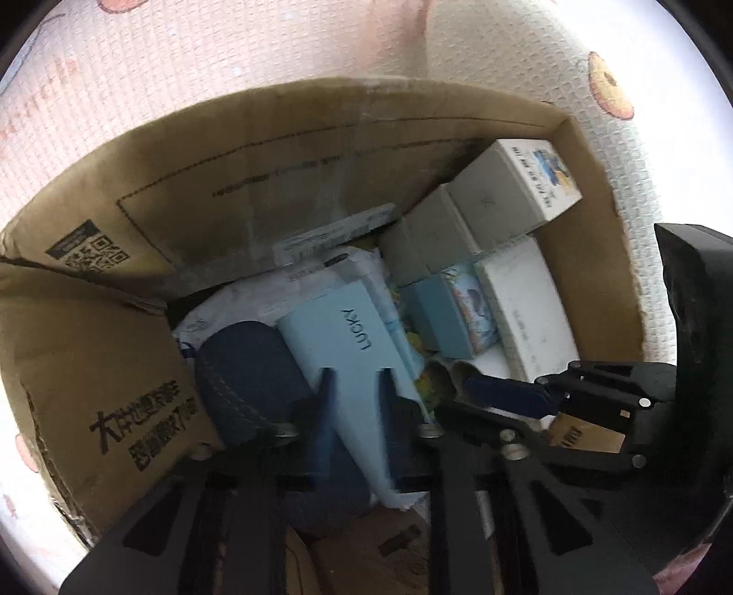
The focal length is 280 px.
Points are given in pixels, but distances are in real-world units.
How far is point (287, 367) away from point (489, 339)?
12.5cm

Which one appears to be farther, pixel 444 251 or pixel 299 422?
pixel 444 251

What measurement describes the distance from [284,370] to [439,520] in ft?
0.404

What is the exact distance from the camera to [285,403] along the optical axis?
5.90 inches

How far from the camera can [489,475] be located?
59 millimetres

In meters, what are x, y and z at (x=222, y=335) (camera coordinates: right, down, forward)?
(-0.082, 0.018, 0.150)

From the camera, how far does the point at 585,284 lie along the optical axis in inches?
6.53

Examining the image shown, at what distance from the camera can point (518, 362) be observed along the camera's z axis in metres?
0.160

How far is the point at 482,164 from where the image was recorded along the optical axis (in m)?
0.116

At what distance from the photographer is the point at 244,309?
163mm

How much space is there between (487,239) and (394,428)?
108 mm

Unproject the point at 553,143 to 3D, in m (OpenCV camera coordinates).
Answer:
(0.132, -0.113, 0.138)

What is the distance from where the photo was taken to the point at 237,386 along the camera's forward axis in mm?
144

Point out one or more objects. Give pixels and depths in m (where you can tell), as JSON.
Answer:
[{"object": "dark navy pouch", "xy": [247, 366], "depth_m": 0.147}, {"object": "brown cardboard box", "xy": [283, 151]}]

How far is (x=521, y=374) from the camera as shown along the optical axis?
16.1 centimetres

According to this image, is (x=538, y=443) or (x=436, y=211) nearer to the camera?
(x=538, y=443)

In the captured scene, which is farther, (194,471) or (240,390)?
(240,390)

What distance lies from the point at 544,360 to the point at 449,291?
0.089 metres
